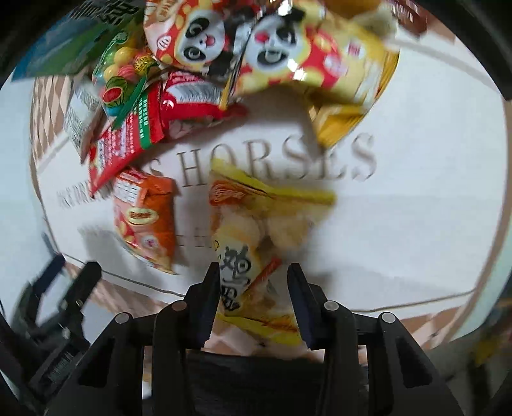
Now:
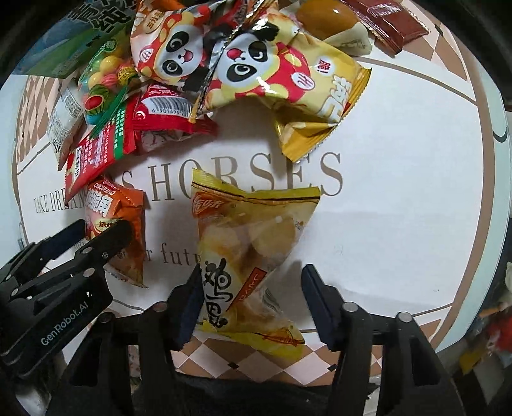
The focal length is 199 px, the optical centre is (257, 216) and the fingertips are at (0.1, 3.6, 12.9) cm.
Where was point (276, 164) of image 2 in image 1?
[311, 147]
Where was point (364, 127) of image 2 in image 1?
[394, 110]
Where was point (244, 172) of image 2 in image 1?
[276, 156]
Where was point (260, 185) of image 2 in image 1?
[293, 169]
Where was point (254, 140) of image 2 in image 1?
[287, 124]
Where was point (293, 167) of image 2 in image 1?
[325, 152]
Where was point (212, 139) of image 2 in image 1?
[242, 123]
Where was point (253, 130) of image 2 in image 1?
[285, 114]
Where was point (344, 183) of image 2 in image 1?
[378, 164]
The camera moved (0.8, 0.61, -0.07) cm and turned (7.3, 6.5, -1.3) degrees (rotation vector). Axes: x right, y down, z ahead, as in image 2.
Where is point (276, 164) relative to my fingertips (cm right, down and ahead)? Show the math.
Match in image 1: (311, 147)
Lens distortion: too large to triangulate
Estimated depth ≈ 13.1 cm
Right of the camera = (x − centre x) × depth ÷ focal length = (276 − 257) × 13.1 ÷ 199 = 1.3 cm
Down from the camera = (y − centre y) × depth ÷ focal length = (164 − 216) × 13.1 ÷ 199 = -3.4 cm
Offset = (right, down, depth) − fingertips = (1.3, -3.4, 13.1) − (0.1, 3.6, 12.9) = (1.2, -7.0, 0.2) cm
If I closed now, would that point be between the fingertips? no
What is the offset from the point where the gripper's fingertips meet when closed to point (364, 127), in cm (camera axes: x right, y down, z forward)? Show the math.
Match in image 1: (394, 110)
Lens distortion: too large to triangulate
Estimated depth ≈ 11.2 cm
Right of the camera ≈ 7.3 cm
Down from the camera ≈ -6.1 cm
Offset = (right, down, depth) − fingertips = (7.3, -6.1, 11.2) − (0.1, 3.6, 12.9) = (7.2, -9.7, -1.7) cm
If I closed now, would that point be between the fingertips? no
